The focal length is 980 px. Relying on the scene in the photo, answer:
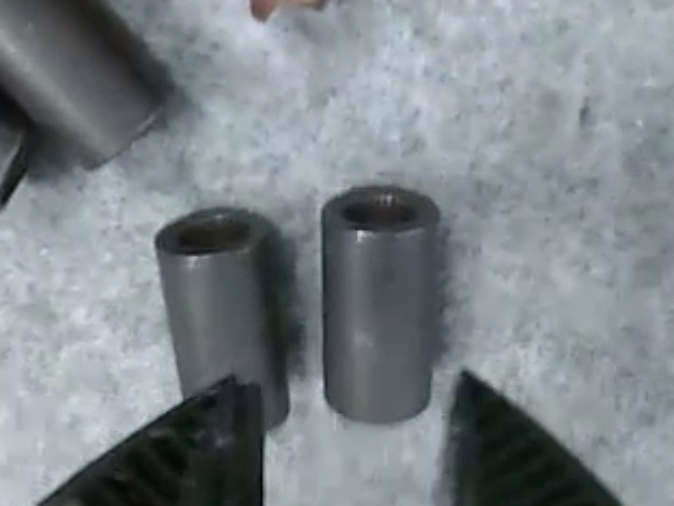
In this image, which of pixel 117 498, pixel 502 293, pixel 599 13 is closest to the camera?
pixel 117 498

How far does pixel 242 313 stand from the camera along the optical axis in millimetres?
148

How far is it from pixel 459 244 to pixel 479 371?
0.081ft

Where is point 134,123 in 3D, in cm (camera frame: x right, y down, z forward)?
(-2.7, -1.8, 13.3)

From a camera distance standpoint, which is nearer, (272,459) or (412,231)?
(412,231)

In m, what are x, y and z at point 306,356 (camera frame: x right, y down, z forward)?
(-0.005, 0.018, 0.166)

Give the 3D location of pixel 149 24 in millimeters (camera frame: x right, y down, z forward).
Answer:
(-27, -33, 141)

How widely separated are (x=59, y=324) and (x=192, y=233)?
34mm

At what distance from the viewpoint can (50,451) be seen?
177 millimetres

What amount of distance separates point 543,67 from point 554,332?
4.5 centimetres

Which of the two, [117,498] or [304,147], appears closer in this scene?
[117,498]

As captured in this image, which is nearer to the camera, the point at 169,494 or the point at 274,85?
the point at 169,494

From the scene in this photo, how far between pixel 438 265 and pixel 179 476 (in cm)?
6.2

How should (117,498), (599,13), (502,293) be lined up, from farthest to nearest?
(502,293) > (599,13) > (117,498)

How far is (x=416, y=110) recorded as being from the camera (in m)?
0.145

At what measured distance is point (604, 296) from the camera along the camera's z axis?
15.8 centimetres

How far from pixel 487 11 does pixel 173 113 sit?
4.8 centimetres

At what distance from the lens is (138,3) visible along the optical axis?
14.0cm

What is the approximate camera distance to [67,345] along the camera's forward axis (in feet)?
0.547

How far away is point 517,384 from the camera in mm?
167

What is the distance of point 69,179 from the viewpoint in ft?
0.501

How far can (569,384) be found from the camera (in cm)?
16.6

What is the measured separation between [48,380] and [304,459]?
1.88 inches
